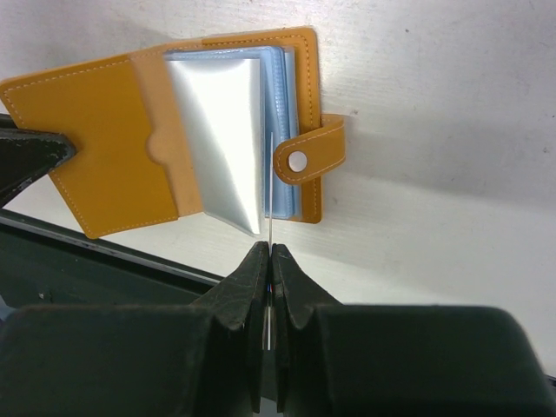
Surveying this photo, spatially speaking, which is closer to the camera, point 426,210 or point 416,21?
point 416,21

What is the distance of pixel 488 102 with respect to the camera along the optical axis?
0.488 ft

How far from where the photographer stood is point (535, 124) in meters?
0.147

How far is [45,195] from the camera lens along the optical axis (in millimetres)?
289

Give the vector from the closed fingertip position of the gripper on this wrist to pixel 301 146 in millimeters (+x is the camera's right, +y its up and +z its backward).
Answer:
(14, 46, -4)

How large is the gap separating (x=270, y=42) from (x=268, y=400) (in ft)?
1.089

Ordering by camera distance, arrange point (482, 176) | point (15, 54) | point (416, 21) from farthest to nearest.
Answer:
point (15, 54) > point (482, 176) > point (416, 21)

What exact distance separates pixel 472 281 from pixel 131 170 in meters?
0.206

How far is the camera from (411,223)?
0.192 meters

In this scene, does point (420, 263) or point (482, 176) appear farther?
point (420, 263)

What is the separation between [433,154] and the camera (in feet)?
0.551

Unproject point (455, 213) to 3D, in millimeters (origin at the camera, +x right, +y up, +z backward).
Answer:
(95, -3, -180)

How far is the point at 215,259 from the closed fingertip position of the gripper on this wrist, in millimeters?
122

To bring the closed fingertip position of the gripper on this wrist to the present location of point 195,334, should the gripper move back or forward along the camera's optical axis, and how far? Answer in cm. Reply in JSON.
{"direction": "back", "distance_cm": 11.4}

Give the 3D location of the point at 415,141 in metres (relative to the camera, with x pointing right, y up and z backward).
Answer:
(0.069, 0.033, -0.168)

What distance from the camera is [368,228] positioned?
0.665 ft

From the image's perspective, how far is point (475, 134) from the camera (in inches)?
6.18

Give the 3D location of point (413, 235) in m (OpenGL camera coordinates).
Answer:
(0.079, -0.016, -0.196)

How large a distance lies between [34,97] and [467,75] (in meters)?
0.195

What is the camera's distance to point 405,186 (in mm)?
182

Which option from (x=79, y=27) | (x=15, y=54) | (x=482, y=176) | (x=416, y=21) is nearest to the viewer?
(x=416, y=21)

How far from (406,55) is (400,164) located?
0.053m

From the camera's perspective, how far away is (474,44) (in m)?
0.139

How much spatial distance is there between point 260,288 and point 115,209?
137 millimetres

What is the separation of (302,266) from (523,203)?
13.2cm

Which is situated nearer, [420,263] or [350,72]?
[350,72]

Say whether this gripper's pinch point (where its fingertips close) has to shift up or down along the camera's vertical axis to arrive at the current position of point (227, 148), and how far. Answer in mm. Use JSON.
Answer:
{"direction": "up", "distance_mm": 48}
